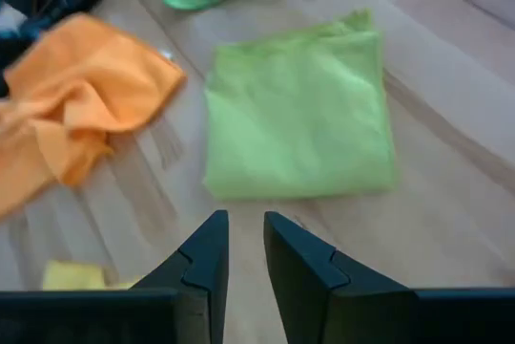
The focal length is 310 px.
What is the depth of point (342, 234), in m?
0.233
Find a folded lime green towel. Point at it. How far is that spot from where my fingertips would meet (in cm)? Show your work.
Where the fingertips would meet: pixel (254, 224), depth ≈ 10.9 cm
Folded lime green towel: pixel (300, 117), depth ≈ 26.8 cm
Ahead = object depth - fingertip depth = 26.8 - 10.9 = 15.9 cm
Right of the fingertips ≈ 5.6 cm
Down from the fingertips ≈ -6.6 cm
Straight-line distance = sqrt(ahead^2 + right^2 + down^2) = sqrt(15.9^2 + 5.6^2 + (-6.6)^2) = 18.1 cm
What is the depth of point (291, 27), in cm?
29.4
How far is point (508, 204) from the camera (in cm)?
19.8
